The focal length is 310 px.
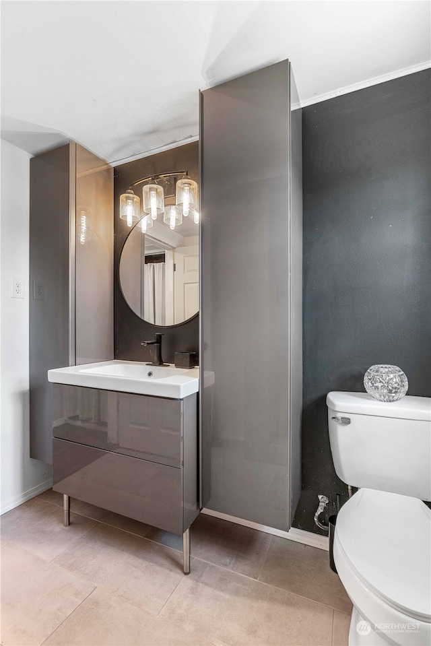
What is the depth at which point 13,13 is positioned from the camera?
1.14 meters

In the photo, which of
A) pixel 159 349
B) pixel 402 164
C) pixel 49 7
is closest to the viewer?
pixel 49 7

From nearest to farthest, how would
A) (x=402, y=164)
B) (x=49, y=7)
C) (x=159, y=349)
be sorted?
(x=49, y=7) < (x=402, y=164) < (x=159, y=349)

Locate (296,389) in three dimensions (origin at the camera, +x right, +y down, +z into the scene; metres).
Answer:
(0.37, 0.30, 1.41)

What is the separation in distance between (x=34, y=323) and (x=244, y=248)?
58.9 inches

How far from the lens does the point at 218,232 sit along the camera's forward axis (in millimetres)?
1403

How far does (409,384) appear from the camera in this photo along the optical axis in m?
1.36

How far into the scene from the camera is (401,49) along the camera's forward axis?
1290 mm

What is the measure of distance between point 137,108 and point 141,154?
41 cm

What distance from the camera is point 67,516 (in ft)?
5.60

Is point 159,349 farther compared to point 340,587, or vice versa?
point 159,349

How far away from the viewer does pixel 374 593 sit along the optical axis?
2.63 feet

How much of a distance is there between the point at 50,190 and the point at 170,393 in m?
1.56

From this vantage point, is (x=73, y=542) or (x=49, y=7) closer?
(x=49, y=7)

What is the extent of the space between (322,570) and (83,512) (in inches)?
52.8

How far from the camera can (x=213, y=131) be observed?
143 cm

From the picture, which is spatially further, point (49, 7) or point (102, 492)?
point (102, 492)

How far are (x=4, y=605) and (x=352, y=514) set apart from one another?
1415 millimetres

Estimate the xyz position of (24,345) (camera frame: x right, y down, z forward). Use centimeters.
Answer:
(-124, 15, 200)

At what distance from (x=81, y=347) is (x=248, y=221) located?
4.27ft

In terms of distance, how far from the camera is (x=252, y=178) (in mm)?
1339

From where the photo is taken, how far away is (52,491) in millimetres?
2080

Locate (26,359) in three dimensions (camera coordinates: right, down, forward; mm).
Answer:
(-1231, 237, 2008)
